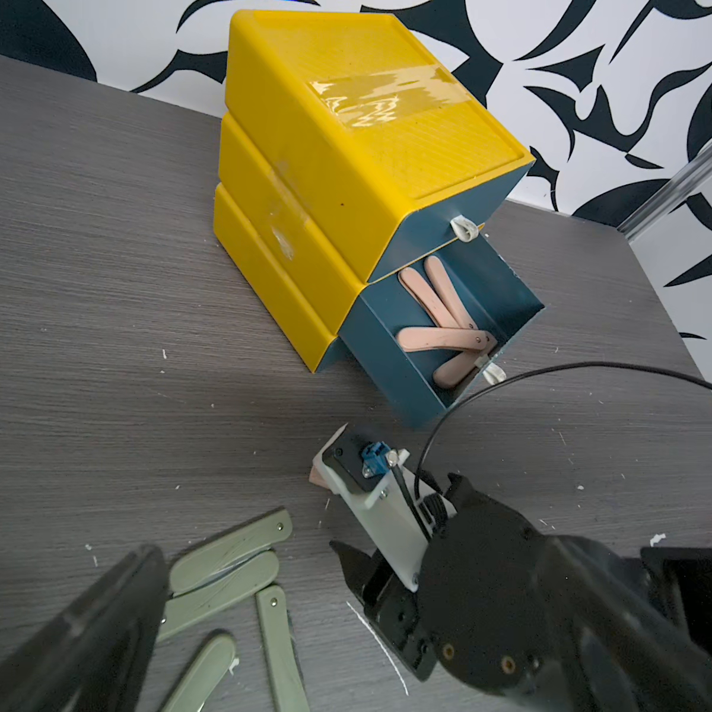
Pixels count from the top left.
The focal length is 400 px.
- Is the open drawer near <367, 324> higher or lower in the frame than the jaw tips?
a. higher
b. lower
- a.
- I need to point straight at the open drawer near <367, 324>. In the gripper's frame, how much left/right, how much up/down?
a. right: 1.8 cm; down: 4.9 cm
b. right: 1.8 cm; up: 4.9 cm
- a.
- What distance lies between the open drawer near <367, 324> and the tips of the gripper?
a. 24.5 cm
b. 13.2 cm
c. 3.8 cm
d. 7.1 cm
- a.
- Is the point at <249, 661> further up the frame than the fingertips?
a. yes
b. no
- b.
